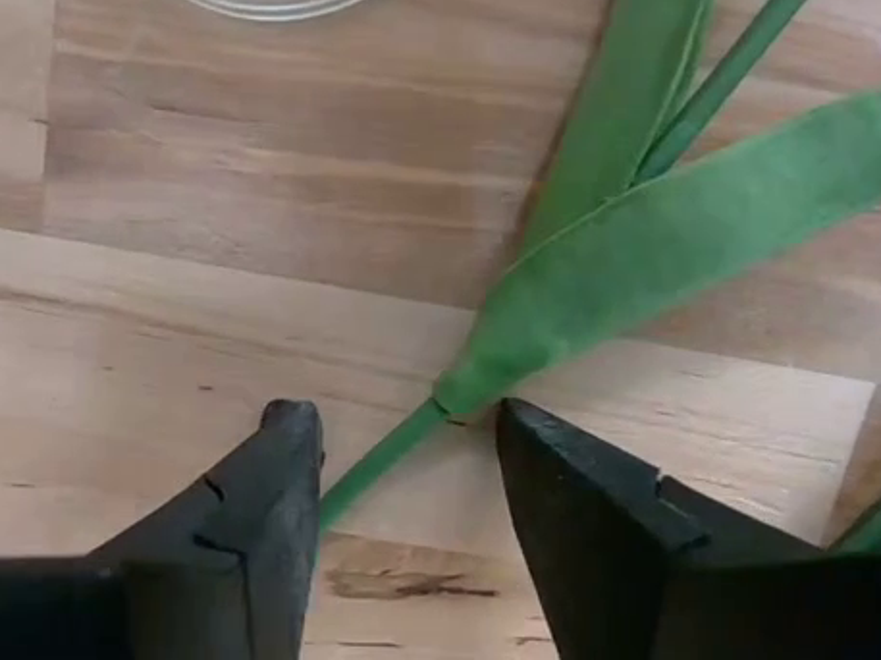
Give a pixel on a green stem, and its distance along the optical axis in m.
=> <390, 454>, 0.089 meters
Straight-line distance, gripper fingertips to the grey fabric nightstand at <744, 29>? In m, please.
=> no grey fabric nightstand in this image
